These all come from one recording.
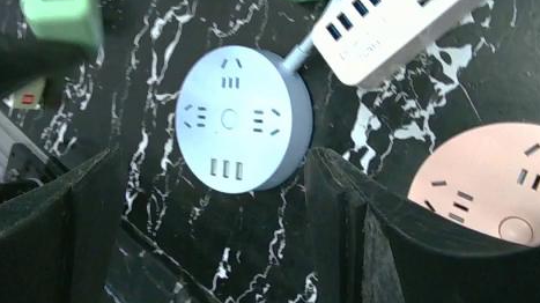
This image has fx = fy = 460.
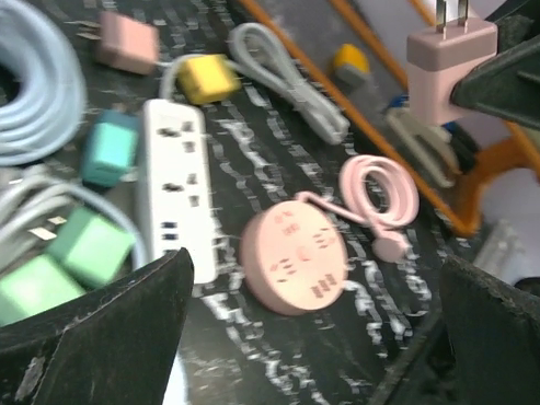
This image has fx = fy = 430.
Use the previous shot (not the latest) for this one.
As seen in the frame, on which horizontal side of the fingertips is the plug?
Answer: left
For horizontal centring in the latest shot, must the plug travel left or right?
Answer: left
